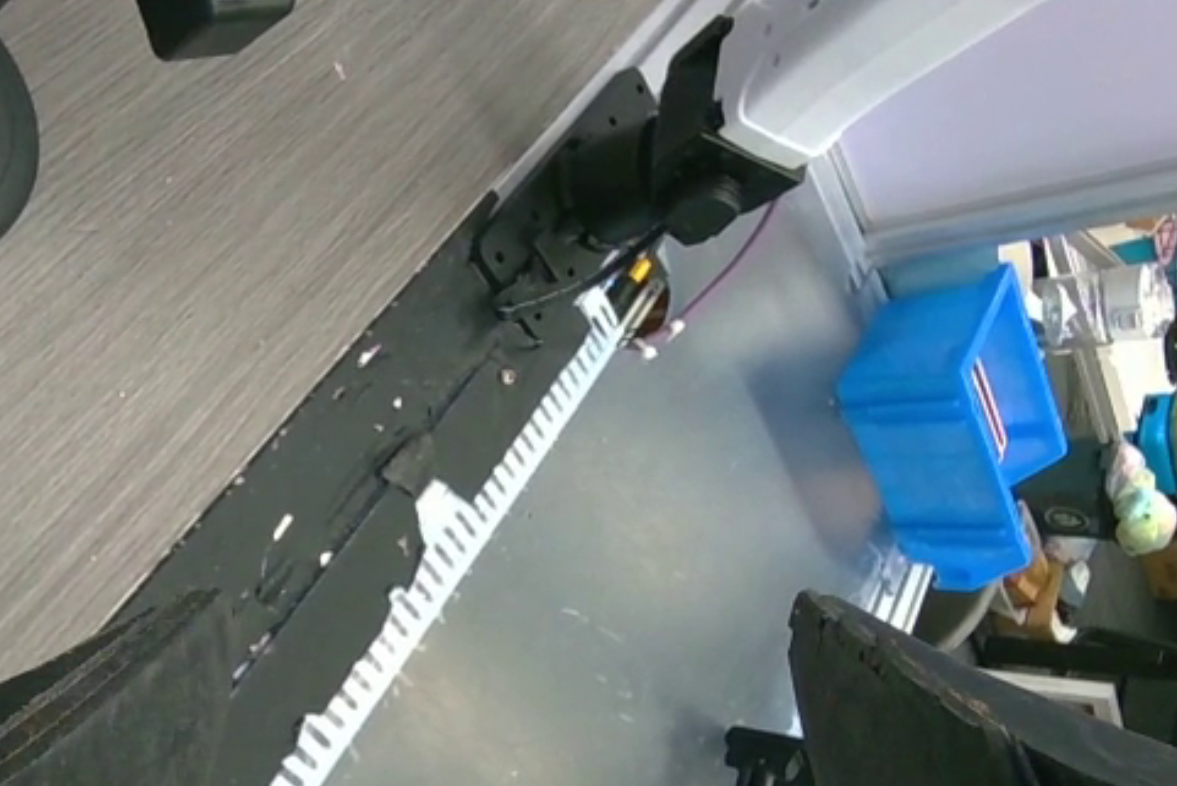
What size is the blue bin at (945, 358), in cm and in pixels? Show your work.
Actual size ≈ 25.0 cm
Edges: (914, 296), (1003, 574)
Apparent size = √((1003 - 914)² + (574 - 296)²) = 292 px
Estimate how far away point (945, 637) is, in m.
1.006
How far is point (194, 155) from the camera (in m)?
0.406
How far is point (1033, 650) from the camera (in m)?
3.188
